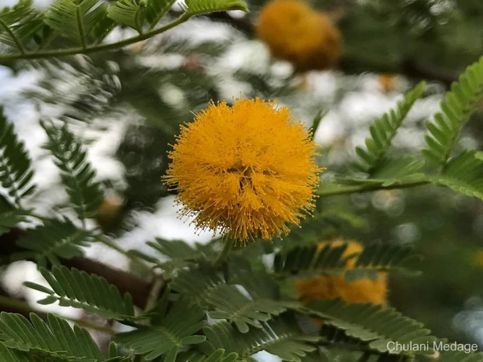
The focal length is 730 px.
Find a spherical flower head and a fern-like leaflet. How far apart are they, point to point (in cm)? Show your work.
Spherical flower head: at (244, 170), depth ≈ 5.8 cm
Fern-like leaflet: at (338, 262), depth ≈ 7.1 cm
Difference across the image ≈ 1.3 cm
Depth difference = 7.1 - 5.8 = 1.3 cm
Straight-line distance = sqrt(difference across the image^2 + depth difference^2) = sqrt(1.3^2 + 1.3^2) = 1.8 cm
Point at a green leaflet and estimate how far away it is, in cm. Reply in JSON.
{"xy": [74, 170], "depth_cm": 6.8}
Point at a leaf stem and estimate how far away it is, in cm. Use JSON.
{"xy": [369, 188], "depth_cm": 6.3}
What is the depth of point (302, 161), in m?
0.058
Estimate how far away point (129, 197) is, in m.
0.086
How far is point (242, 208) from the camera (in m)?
0.056
